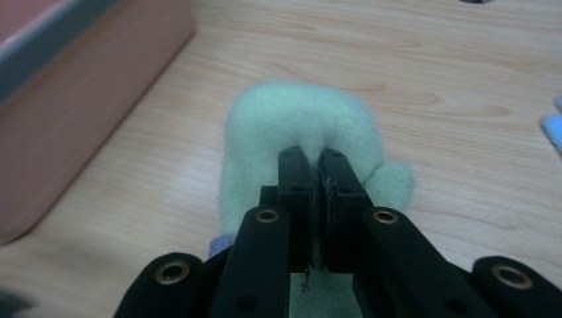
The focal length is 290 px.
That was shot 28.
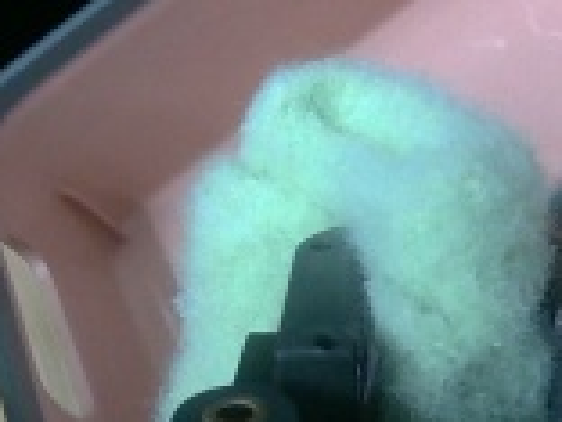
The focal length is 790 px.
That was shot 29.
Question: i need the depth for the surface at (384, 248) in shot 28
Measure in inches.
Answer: 2.4 inches

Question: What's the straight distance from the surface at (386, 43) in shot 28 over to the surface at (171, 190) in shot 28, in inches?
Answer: 8.8 inches

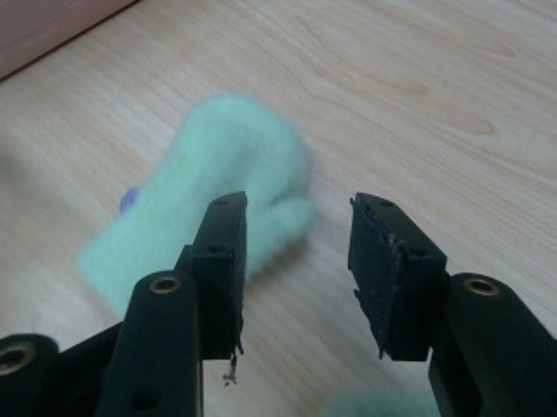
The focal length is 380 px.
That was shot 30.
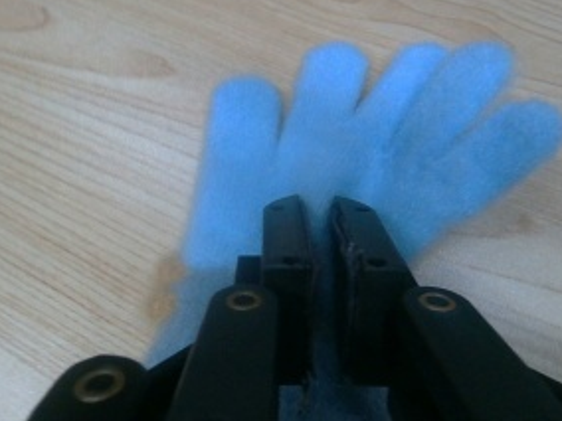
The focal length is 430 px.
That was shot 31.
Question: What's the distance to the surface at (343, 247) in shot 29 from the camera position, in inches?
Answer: 3.7 inches

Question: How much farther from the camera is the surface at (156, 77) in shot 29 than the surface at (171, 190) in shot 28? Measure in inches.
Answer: 5.4 inches

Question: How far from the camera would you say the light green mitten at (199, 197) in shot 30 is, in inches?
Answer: 6.4 inches

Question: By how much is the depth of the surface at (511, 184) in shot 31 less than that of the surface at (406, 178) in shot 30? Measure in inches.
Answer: 3.3 inches

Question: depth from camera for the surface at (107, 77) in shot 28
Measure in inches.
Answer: 7.8 inches

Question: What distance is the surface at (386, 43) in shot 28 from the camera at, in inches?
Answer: 10.3 inches

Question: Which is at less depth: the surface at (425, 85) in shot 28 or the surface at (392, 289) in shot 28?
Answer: The surface at (392, 289) in shot 28

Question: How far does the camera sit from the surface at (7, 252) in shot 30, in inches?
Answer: 6.6 inches

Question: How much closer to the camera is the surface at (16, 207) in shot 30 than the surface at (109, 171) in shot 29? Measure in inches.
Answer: 6.7 inches

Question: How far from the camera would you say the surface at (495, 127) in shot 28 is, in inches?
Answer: 8.2 inches

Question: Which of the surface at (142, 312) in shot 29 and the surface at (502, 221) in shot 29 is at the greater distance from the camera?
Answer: The surface at (142, 312) in shot 29

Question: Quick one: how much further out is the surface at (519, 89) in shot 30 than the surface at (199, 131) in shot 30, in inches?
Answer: 2.1 inches

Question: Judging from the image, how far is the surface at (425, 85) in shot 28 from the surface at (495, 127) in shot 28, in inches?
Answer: 2.3 inches

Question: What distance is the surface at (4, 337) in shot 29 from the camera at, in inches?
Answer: 9.4 inches

